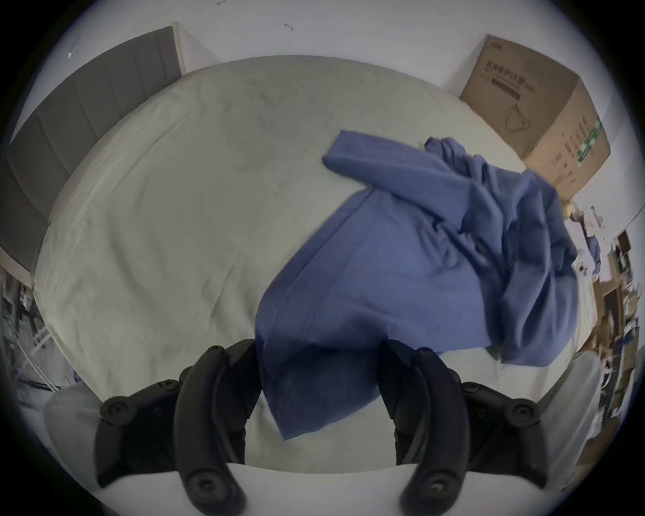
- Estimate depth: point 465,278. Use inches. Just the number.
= 6.3
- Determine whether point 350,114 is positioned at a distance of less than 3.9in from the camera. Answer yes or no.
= No.
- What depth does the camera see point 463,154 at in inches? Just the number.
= 7.0
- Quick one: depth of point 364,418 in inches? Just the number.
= 4.0
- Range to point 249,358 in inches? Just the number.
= 4.0
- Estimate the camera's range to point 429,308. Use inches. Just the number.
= 5.9
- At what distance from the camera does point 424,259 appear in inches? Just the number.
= 6.5
